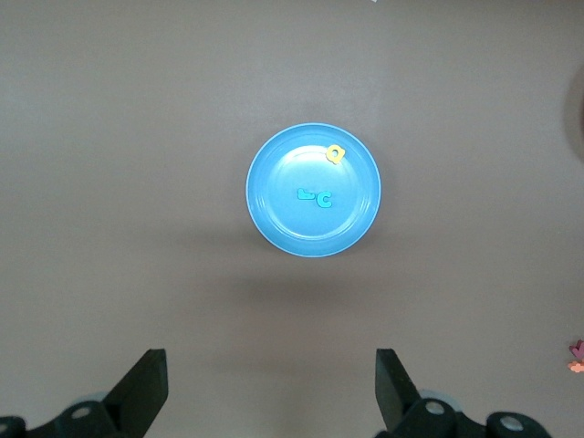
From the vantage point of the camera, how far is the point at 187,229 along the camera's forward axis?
0.554m

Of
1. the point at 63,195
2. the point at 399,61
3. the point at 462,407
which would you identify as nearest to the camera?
the point at 399,61

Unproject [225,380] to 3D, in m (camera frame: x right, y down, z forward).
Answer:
(-0.116, 0.265, 0.593)

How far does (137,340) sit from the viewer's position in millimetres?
584

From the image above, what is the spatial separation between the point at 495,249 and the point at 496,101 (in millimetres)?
224

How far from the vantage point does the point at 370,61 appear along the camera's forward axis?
511mm

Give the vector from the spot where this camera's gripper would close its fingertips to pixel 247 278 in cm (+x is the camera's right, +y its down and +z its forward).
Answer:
(-6.5, 2.7, 40.1)

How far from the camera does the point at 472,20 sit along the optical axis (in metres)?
0.499

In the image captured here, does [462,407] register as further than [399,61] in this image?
Yes

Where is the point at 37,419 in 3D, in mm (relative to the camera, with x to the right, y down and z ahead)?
(-441, 337, 603)

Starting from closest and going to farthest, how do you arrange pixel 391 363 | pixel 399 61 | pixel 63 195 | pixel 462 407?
pixel 391 363 < pixel 399 61 < pixel 63 195 < pixel 462 407

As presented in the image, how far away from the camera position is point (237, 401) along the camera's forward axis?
0.599m

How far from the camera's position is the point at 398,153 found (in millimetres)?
532

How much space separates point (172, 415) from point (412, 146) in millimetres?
597

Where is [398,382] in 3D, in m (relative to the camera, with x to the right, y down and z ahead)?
(0.035, 0.055, 0.120)

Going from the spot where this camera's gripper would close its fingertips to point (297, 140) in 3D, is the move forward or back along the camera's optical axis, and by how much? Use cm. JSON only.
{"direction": "forward", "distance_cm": 35.9}

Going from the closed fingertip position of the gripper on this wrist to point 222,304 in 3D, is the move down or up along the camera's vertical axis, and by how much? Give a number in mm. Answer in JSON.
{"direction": "down", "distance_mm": 69}

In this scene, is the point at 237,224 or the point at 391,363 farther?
the point at 237,224

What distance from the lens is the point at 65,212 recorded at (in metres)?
0.552

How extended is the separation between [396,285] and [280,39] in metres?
0.411

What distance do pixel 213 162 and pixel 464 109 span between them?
0.384 meters

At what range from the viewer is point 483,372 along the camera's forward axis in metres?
0.585

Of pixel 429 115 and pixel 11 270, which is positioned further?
pixel 11 270

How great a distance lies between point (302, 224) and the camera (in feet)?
1.780

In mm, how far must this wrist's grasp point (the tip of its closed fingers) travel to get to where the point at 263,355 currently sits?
451

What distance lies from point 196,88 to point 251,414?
539mm

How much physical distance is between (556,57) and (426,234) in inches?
12.25
